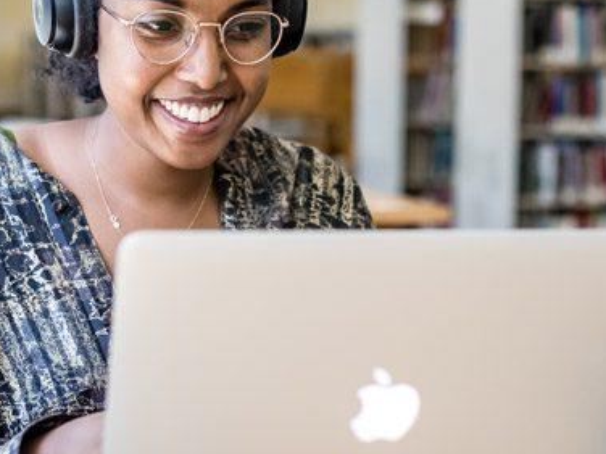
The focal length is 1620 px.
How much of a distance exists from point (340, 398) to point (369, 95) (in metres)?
6.52

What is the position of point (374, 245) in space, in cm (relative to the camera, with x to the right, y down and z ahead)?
(4, 1, 94)

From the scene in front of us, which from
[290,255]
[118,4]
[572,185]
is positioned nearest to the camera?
[290,255]

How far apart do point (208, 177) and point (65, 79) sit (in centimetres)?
21

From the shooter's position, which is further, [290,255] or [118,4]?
[118,4]

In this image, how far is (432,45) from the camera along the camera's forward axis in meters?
7.23

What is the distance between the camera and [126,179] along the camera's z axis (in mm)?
1667

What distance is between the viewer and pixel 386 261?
940mm

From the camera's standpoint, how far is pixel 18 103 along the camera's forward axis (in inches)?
638

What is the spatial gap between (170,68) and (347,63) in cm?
686

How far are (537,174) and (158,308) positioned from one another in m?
5.92

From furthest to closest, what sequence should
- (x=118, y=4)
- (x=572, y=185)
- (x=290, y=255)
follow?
(x=572, y=185) > (x=118, y=4) > (x=290, y=255)

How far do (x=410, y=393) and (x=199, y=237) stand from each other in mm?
170

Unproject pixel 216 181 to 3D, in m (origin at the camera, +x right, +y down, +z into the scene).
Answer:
(-0.09, -0.05, 1.74)

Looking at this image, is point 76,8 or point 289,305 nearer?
point 289,305

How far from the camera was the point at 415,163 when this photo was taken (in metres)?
7.34

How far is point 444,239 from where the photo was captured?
3.13ft

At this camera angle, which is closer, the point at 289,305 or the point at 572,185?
the point at 289,305

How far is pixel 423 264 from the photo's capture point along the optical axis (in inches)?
37.3

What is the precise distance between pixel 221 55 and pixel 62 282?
0.87 feet

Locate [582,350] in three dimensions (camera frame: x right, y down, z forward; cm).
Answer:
(17, 8, 100)

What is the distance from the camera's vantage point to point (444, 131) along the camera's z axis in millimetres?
7345

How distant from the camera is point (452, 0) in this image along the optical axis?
7.18 meters
